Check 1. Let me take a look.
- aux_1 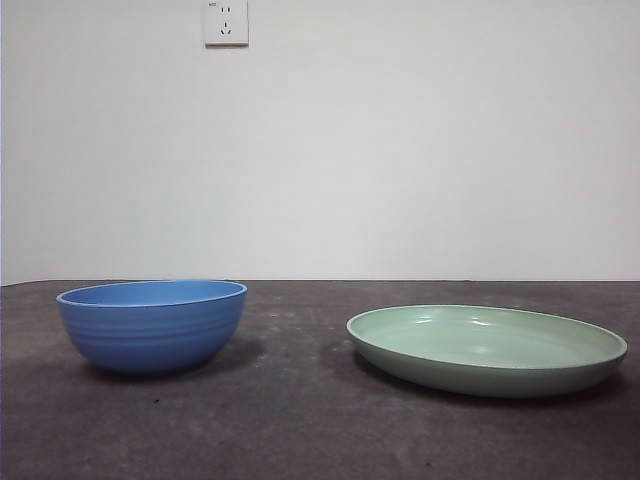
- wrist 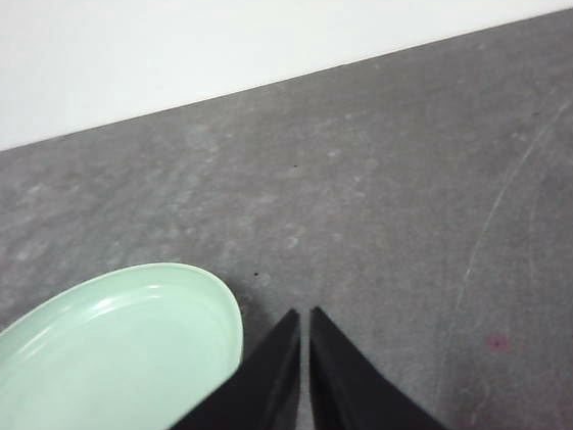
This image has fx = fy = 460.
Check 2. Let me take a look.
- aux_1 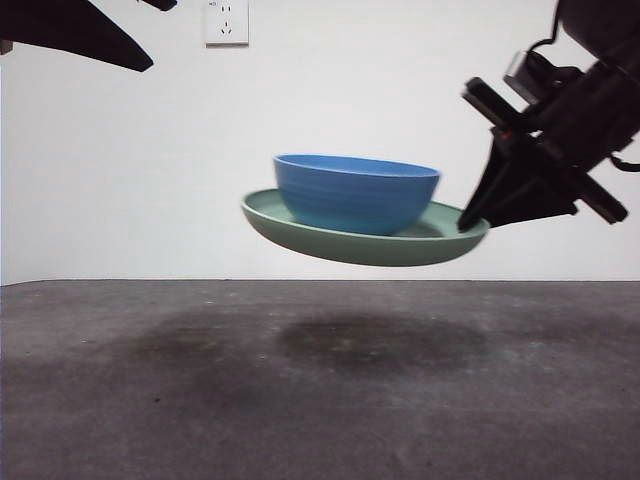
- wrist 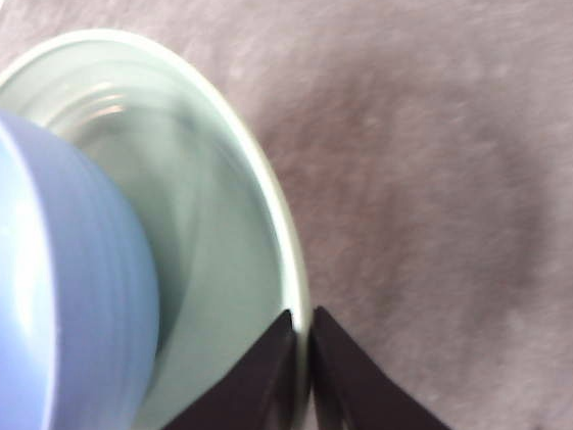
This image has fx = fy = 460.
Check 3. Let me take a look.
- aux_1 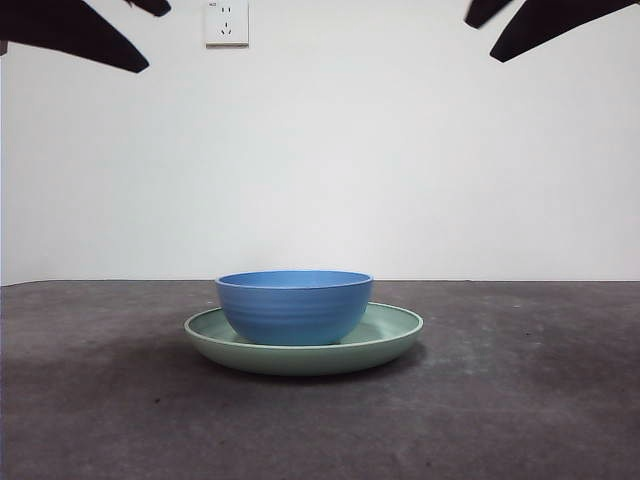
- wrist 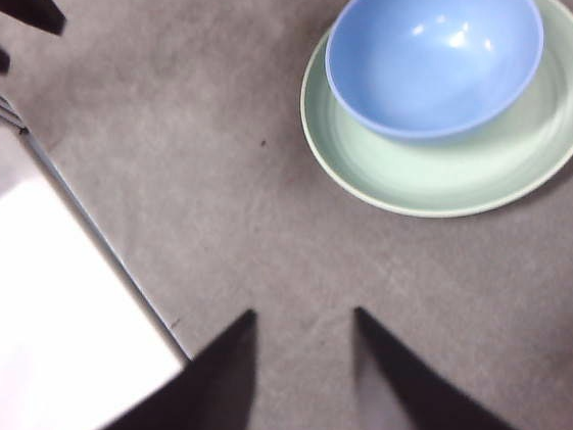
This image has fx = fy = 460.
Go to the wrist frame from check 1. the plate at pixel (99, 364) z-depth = 0.305 m.
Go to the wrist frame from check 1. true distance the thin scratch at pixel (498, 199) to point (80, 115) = 0.686 m.
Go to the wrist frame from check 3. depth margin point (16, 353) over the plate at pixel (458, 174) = 0.069 m.
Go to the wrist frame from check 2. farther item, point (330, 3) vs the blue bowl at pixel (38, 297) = Point (330, 3).
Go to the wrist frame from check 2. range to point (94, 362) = 0.108 m.
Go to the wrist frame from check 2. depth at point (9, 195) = 0.174 m.
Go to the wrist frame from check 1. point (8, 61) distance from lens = 0.735 m.
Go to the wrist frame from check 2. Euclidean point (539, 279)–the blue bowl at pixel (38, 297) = 0.195 m.
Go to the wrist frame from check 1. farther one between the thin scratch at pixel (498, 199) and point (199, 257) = Point (199, 257).
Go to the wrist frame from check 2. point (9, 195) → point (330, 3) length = 0.227 m.
